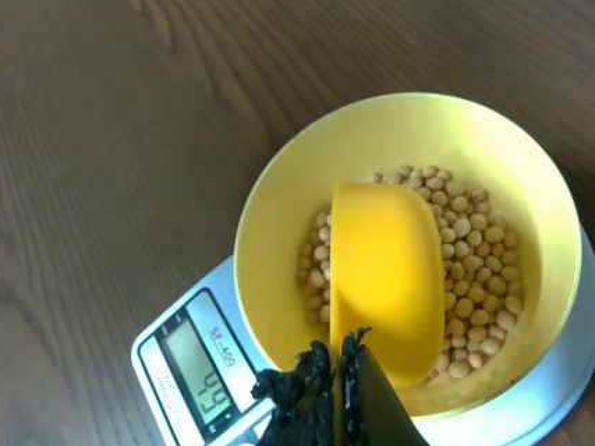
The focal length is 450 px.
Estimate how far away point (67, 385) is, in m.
0.270
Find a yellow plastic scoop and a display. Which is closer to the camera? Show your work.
Yellow plastic scoop: at (388, 297), depth ~ 11.7 cm
Display: at (205, 385), depth ~ 22.5 cm
Compare the depths: 11.7 < 22.5
Closer to the camera: yellow plastic scoop
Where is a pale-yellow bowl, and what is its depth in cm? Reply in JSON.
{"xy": [388, 131], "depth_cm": 18.8}
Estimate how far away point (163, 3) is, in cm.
38.1
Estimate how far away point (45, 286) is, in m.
0.303
